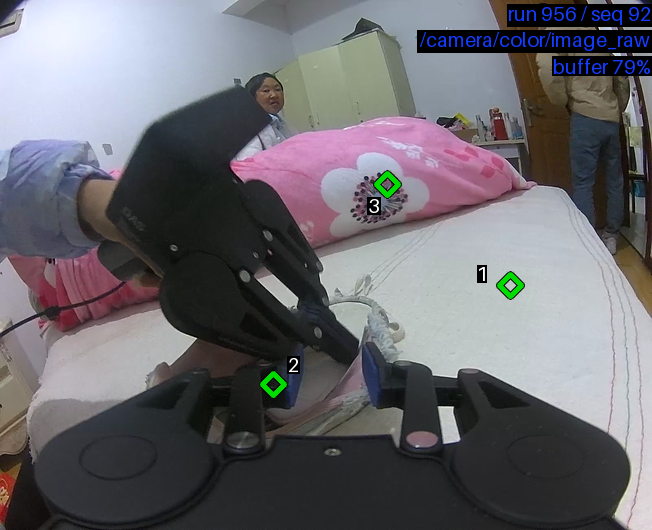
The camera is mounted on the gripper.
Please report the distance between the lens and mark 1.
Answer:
Somewhere near 34.8 cm.
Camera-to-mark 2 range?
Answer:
9.0 cm from the camera.
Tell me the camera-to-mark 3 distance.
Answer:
Depth: 63.3 cm.
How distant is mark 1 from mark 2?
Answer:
They're about 36.0 cm apart.
